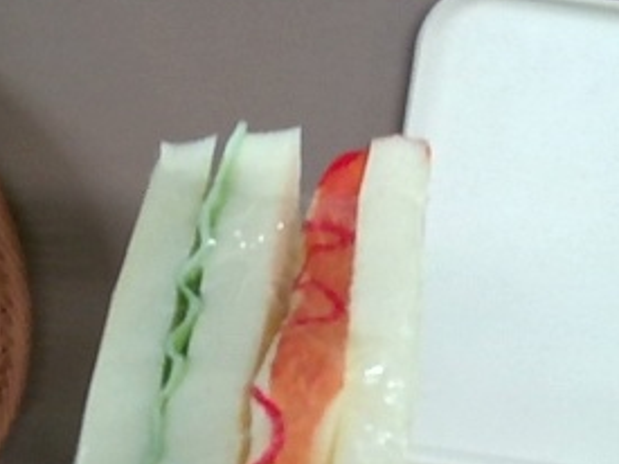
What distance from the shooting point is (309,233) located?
0.16 meters

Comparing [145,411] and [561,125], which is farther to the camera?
[561,125]

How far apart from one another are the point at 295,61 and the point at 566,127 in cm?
14.3

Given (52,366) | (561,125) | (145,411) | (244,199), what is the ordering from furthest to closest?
1. (52,366)
2. (561,125)
3. (244,199)
4. (145,411)

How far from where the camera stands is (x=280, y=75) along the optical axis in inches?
18.27

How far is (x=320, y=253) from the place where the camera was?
15.1 cm

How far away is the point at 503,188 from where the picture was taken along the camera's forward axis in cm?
46.2

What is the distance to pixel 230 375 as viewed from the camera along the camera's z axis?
136 mm

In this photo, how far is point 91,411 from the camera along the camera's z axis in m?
0.14

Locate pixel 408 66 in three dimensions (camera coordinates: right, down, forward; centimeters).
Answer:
(5.1, -8.3, 45.8)

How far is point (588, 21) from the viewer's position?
446mm

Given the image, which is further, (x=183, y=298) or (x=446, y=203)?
(x=446, y=203)

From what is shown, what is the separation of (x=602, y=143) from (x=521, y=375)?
13.1cm

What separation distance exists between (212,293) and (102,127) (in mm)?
346

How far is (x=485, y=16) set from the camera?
450 mm

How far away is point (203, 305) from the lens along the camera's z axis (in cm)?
14.6

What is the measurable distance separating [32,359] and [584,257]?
0.31 meters

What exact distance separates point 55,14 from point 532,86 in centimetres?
24.7

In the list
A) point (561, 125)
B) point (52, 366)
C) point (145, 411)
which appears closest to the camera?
point (145, 411)

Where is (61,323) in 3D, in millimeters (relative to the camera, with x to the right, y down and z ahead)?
(-139, 52, 493)

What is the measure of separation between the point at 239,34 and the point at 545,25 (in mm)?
155

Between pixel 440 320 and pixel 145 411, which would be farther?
pixel 440 320

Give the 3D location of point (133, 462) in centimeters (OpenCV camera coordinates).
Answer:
(-2.7, 3.5, 13.0)
